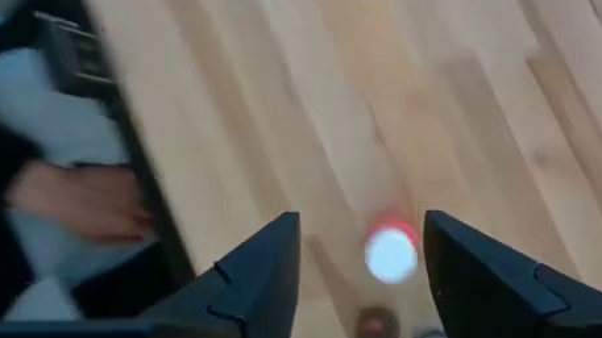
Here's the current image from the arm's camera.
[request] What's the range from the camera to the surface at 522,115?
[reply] 30.6 cm
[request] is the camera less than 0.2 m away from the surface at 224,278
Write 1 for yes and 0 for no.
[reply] 1
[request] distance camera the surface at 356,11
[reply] 33.3 cm
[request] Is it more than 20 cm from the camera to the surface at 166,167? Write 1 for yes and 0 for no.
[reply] 1
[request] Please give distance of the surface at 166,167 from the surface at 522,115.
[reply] 28.9 cm
